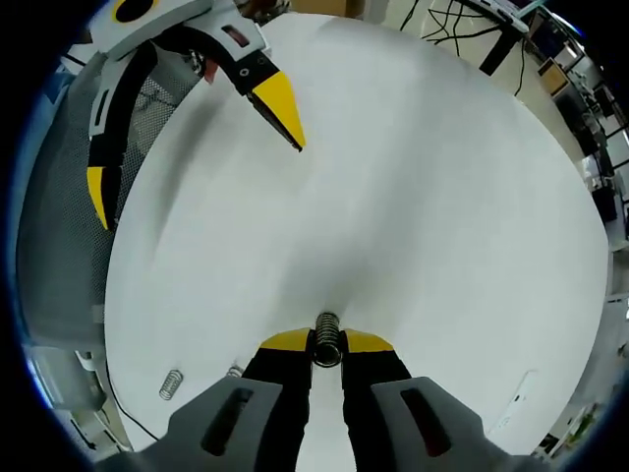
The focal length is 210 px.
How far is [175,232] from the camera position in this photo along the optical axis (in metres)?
0.155

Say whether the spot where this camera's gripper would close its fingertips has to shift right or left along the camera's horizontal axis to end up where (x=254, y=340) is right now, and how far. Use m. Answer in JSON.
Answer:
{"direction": "left", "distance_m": 0.059}

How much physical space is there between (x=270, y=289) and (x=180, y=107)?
24.6 cm

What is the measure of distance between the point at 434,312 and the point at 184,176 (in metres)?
0.256

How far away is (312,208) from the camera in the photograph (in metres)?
0.156

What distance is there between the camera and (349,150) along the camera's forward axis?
0.162 meters

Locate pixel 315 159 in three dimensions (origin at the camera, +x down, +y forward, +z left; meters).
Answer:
(-0.066, 0.161, 0.006)

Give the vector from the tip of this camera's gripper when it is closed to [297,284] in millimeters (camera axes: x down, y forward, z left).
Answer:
(-29, 24, 23)

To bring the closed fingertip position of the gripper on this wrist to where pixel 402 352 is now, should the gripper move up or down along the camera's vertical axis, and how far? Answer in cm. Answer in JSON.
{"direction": "down", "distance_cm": 2.9}

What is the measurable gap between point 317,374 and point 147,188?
247 millimetres

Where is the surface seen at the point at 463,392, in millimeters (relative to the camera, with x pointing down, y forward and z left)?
(158, 135, -146)

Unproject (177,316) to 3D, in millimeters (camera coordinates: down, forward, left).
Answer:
(68, 146, 132)

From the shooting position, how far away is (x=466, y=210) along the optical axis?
156mm

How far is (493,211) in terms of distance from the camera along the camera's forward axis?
0.156m

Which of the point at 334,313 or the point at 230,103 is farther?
the point at 230,103

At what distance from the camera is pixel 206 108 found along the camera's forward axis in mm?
171

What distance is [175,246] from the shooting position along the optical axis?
0.153 metres

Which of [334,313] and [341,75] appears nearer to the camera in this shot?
[334,313]

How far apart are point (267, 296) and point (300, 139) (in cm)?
11.1

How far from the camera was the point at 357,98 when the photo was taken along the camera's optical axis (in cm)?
17.0

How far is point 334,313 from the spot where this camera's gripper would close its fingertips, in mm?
23

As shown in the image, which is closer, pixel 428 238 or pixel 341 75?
pixel 428 238

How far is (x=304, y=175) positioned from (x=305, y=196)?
0.018 metres

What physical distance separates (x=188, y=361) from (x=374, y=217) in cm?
21.2

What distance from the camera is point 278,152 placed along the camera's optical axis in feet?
0.533
